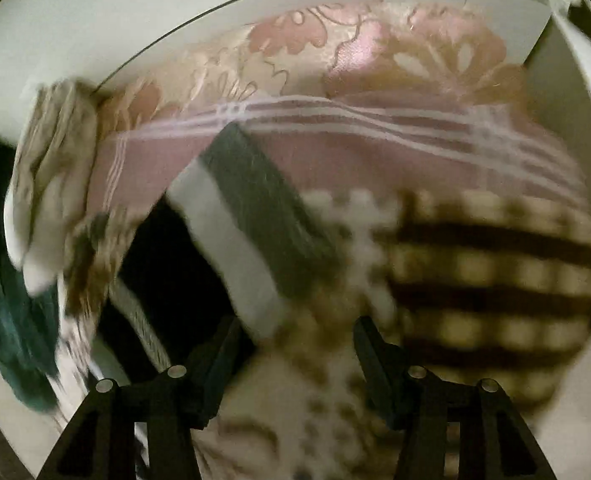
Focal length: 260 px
Which has the larger distance to the camera, point 214,352 or point 165,457? Use a full sentence.
Between point 165,457 and point 214,352, the one that lies farther from the camera is point 214,352.

What's the depth of point 454,402 in this frame? A rough figure will do. Tell me briefly.
The camera sees point 454,402 at a depth of 5 centimetres.

the depth at point 389,379? A rough figure will do. Tell me briefly.
The depth of point 389,379 is 6 centimetres.

please estimate depth for point 206,369
A rough figure will do. Tell me briefly.
The camera sees point 206,369 at a depth of 7 centimetres.

what is distance of point 207,366 to the camera
A rough figure will do. Use a full sentence.
As far as I can tell, point 207,366 is 7 centimetres from the camera.

depth of point 218,352
A rough figure will do. Tell me briefly.
The camera is separated from point 218,352 by 8 centimetres.

